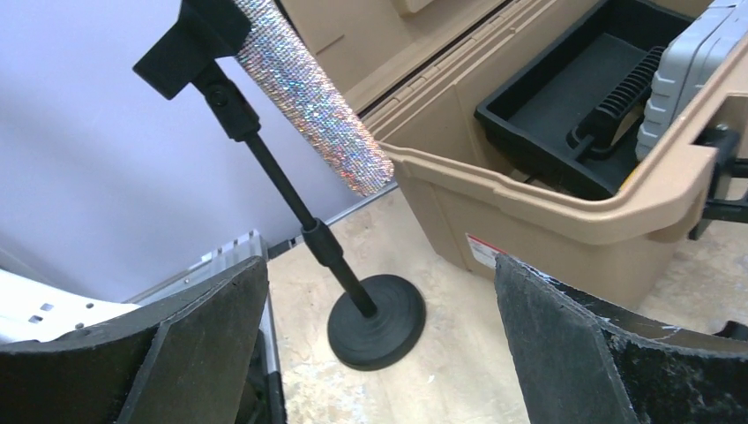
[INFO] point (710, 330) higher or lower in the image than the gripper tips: lower
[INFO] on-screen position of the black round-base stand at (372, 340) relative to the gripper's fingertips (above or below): below
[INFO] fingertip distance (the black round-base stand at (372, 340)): 25 centimetres
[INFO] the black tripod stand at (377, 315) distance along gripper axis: 11 centimetres
